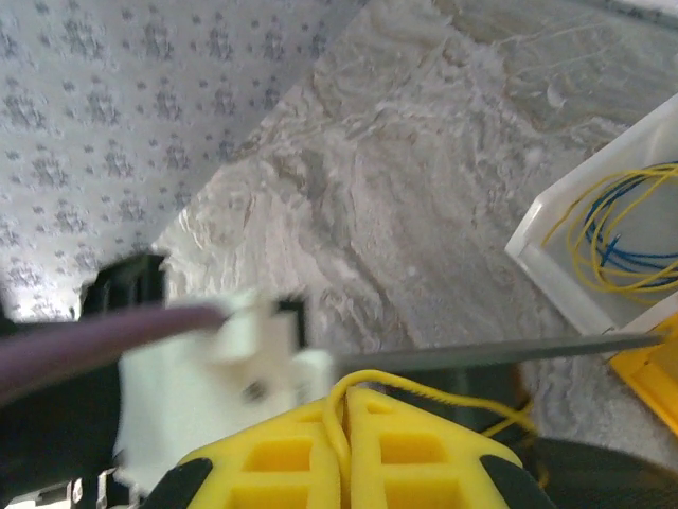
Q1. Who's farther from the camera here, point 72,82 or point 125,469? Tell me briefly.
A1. Seen from the camera, of point 72,82 and point 125,469 the further one is point 72,82.

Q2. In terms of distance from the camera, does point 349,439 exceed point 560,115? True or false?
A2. false

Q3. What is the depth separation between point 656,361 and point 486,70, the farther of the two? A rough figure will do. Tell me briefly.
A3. Relative to point 656,361, point 486,70 is further back by 198 millimetres.

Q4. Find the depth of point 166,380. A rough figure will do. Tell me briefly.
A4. The depth of point 166,380 is 121 millimetres.

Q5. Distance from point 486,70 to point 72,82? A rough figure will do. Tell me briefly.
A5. Taking depth into account, point 72,82 and point 486,70 are 511 millimetres apart.

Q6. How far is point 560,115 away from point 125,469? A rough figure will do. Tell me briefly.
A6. Point 560,115 and point 125,469 sit about 467 millimetres from each other.

